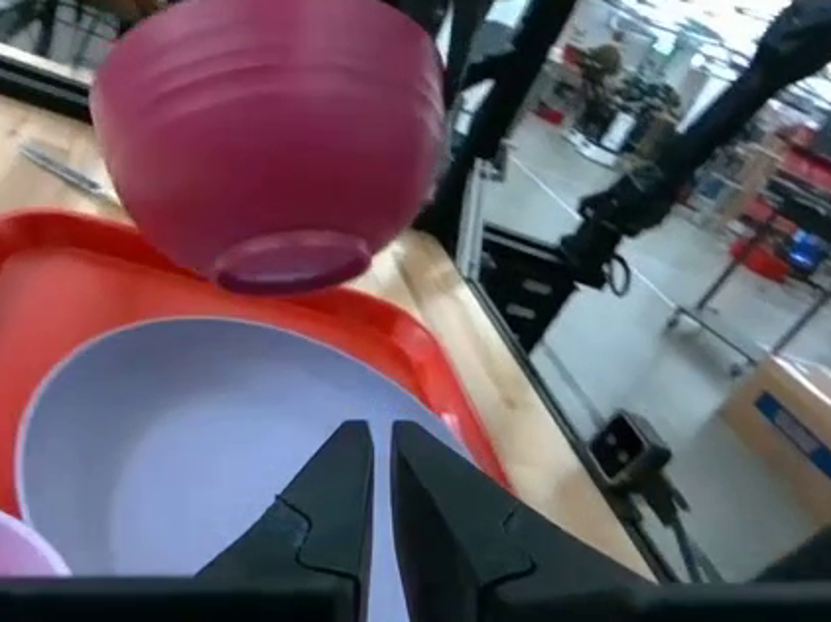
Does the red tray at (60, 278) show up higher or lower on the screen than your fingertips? higher
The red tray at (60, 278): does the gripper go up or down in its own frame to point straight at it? down
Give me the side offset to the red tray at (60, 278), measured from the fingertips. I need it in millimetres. left: 196 millimetres
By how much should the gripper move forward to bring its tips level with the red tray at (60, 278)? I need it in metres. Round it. 0.33 metres
